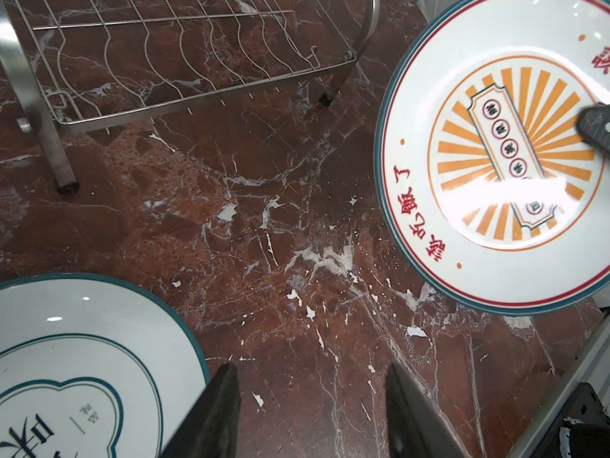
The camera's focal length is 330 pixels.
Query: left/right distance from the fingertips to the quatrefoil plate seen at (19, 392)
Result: left: 7.4 inches
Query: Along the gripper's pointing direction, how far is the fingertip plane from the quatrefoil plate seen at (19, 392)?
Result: 3.0 inches
